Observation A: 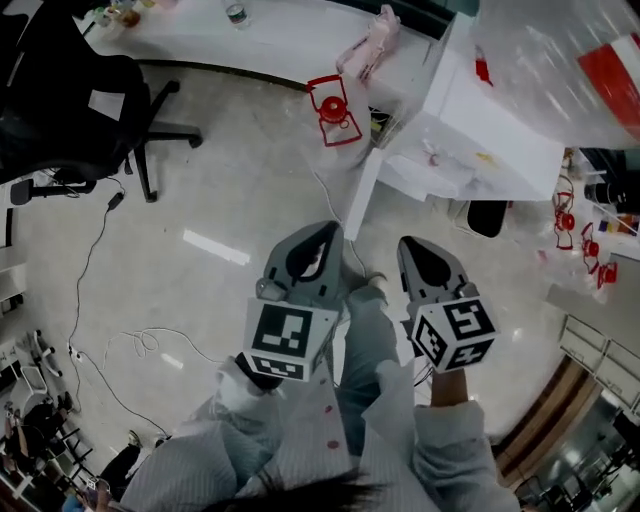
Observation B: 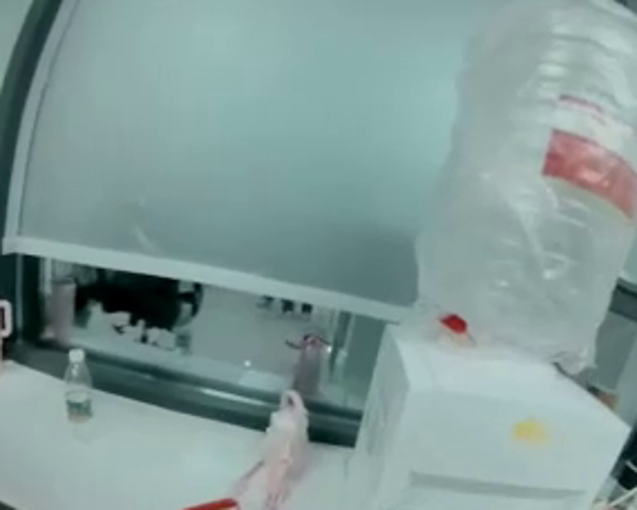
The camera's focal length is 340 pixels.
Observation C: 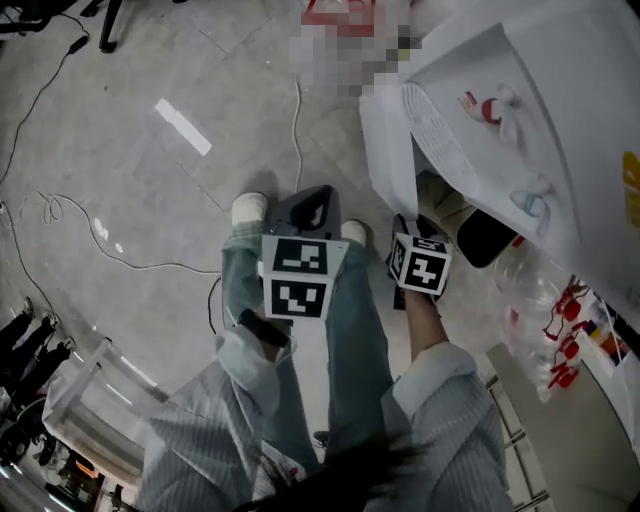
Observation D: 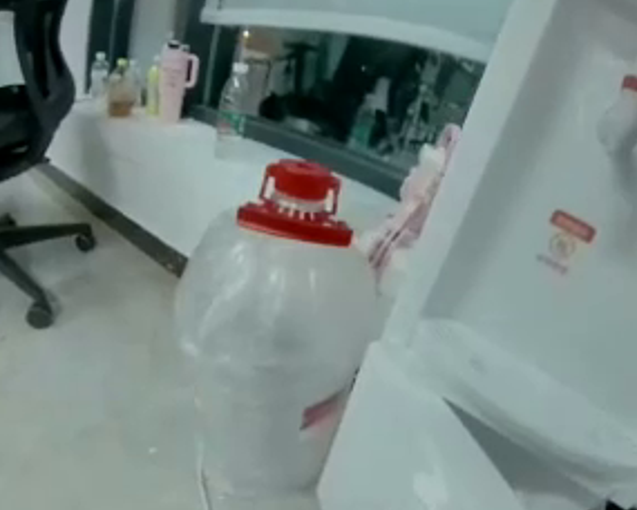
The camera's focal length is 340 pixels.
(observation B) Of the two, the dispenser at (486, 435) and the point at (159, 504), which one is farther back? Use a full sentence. Out of the dispenser at (486, 435) and the point at (159, 504), the one further from the camera is the point at (159, 504).
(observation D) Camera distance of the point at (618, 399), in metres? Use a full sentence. In camera coordinates, the point at (618, 399) has a depth of 0.190 meters.
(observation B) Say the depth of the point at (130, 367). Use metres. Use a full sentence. The point at (130, 367) has a depth from the camera of 1.024 meters.
